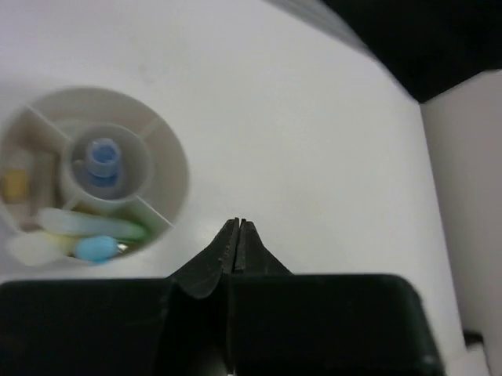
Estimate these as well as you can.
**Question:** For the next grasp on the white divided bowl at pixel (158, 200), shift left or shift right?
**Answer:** left

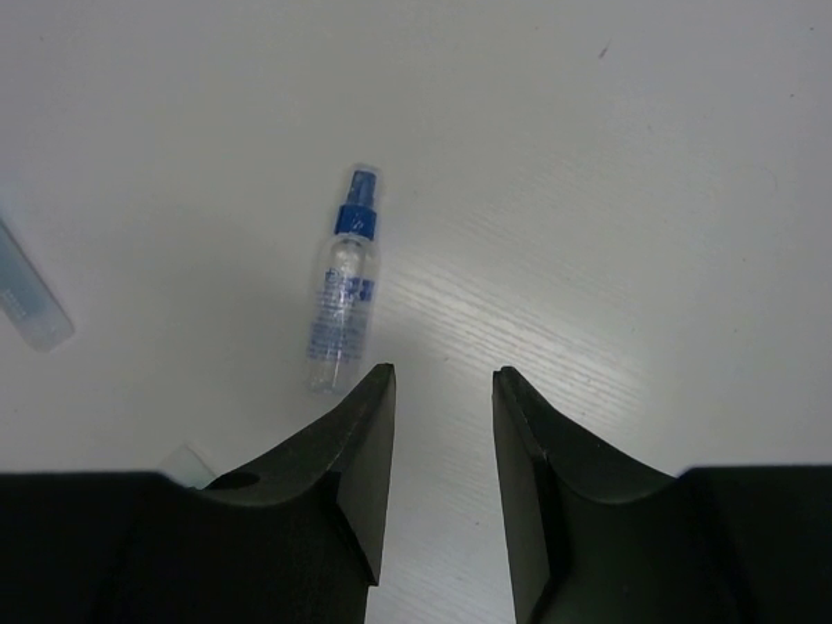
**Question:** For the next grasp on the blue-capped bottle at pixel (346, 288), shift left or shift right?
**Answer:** left

